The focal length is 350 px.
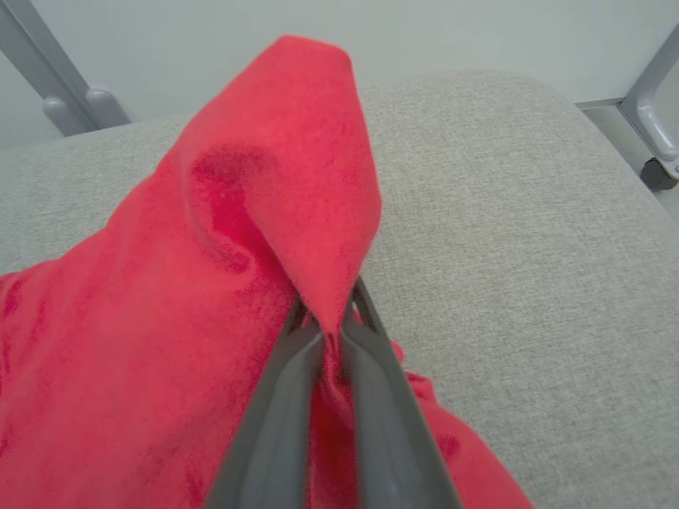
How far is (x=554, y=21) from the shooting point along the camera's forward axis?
544 mm

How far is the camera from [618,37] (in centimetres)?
58.9

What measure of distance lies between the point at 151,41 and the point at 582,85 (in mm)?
745

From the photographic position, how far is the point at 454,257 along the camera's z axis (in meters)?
0.203

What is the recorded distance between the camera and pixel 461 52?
559 mm

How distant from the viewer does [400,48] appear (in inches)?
20.99

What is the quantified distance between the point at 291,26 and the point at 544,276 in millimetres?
463

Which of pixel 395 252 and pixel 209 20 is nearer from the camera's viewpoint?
pixel 395 252

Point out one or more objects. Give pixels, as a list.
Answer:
- garment (163, 317)

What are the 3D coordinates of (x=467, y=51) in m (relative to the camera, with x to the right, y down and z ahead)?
(0.203, -0.323, 0.561)

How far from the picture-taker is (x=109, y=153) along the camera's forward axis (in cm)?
24.2

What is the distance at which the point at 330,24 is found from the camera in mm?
483

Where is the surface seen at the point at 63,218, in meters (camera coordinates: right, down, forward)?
(-0.174, -0.022, 0.206)

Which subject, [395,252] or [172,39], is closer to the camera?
[395,252]

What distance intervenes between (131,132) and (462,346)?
0.273 metres

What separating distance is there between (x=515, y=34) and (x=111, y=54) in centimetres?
60.0

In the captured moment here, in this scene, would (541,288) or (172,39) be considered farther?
(172,39)

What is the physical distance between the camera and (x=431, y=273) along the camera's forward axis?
19.7cm
